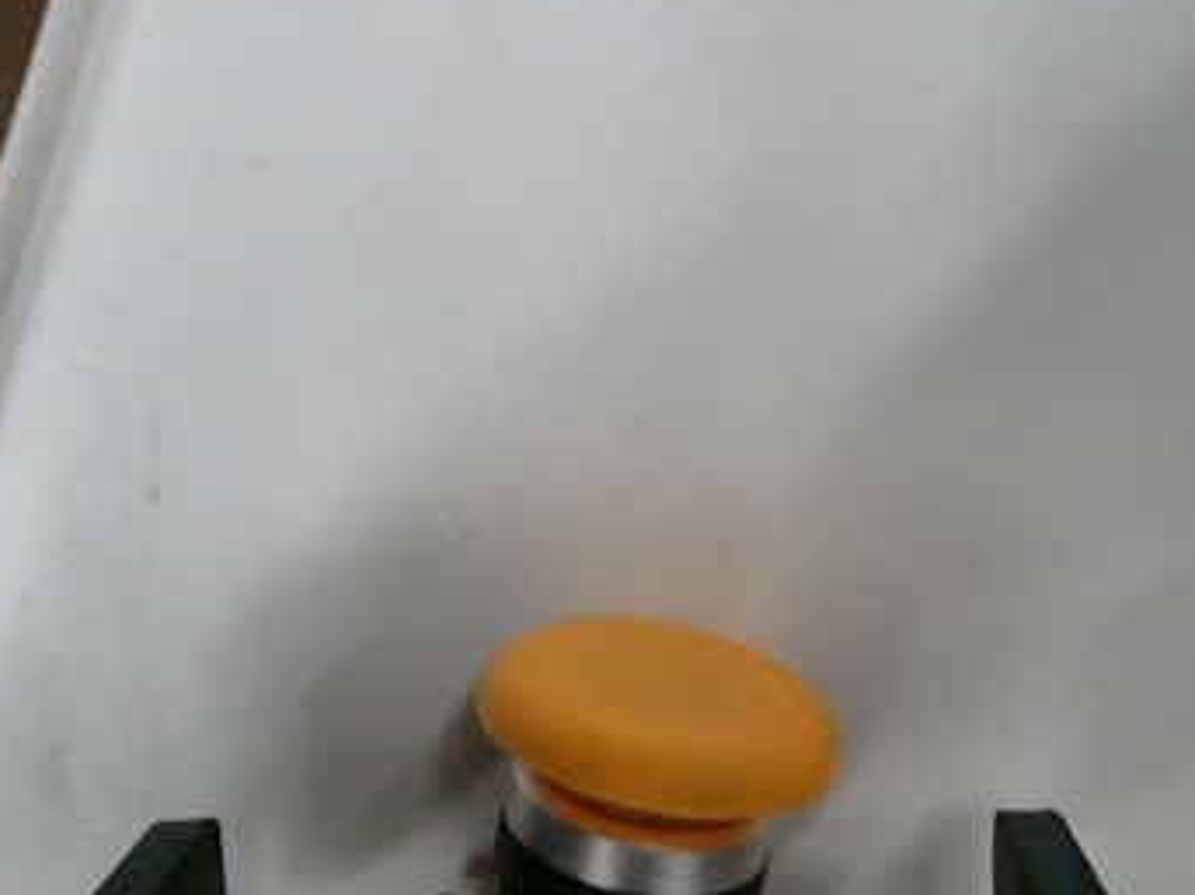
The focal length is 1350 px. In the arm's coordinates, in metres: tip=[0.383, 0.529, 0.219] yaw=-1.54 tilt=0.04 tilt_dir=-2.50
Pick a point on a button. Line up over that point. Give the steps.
Button: at (639, 816)
Spot straight below the gripper: (608, 840)
Error right in the image ~ 0.005 m
Error up in the image ~ 0.018 m
Image right, in the arm's axes = (cos(yaw), sin(yaw)) = (cos(-1.54), sin(-1.54)) = (0.031, -1.000)
Image up, in the arm's axes = (-sin(yaw), cos(yaw)) = (1.000, 0.031)
Move = error right * image right + error up * image up = 0.005 * (0.031, -1.000) + 0.018 * (1.000, 0.031) = (0.018, -0.004) m
Goal = tip + move = (0.383, 0.529) + (0.018, -0.004) = (0.401, 0.525) m
Length of the move = sqrt(0.018**2 + (-0.004)**2) = 0.018 m
Lined up to begin with (within 0.02 m)? 0.018 < 0.02, so yes
